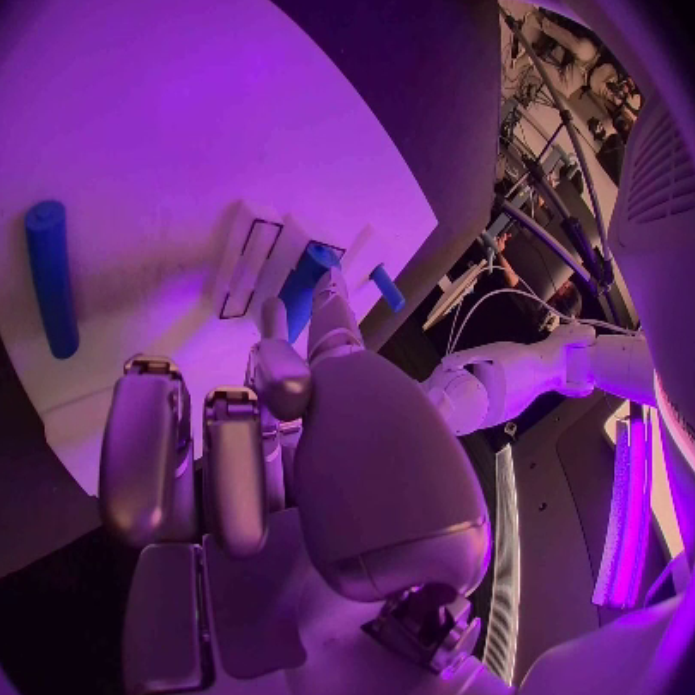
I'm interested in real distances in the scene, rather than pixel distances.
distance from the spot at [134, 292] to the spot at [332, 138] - 4.5 inches.
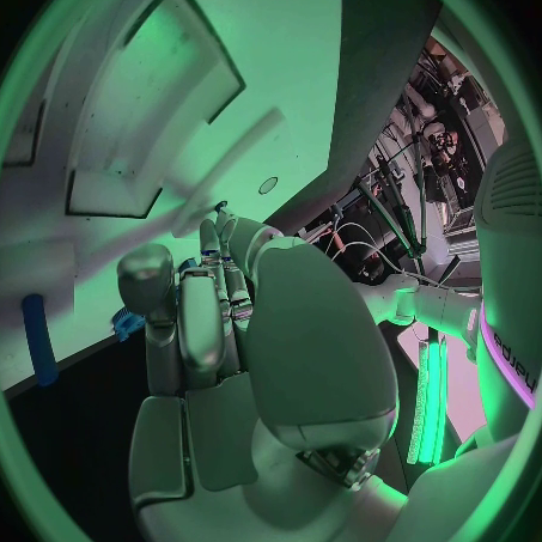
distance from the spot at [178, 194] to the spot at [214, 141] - 1.5 inches.
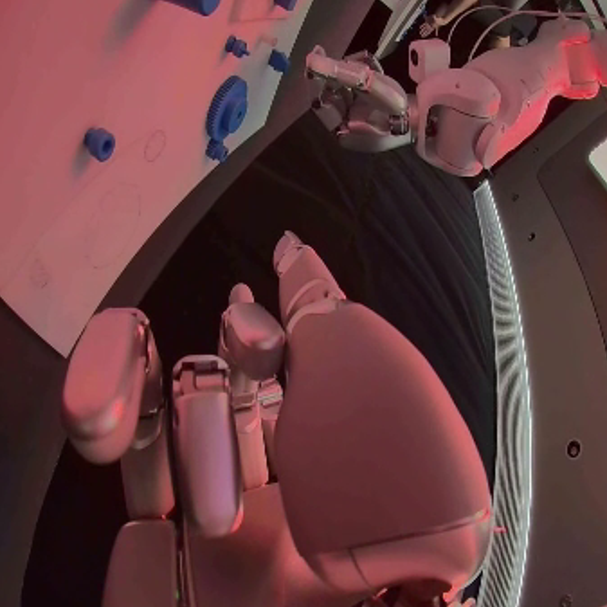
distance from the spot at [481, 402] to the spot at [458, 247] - 35.8 inches.
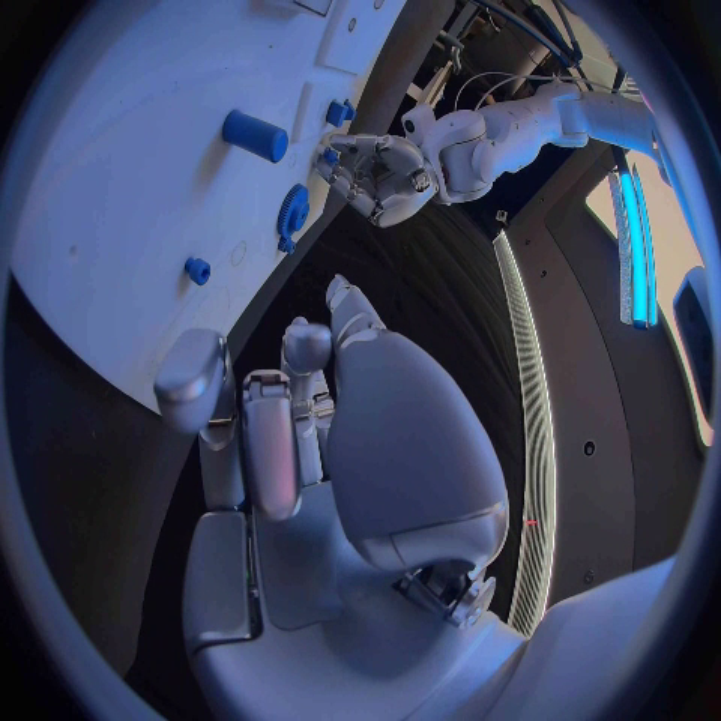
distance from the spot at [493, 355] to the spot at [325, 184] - 56.8 inches.
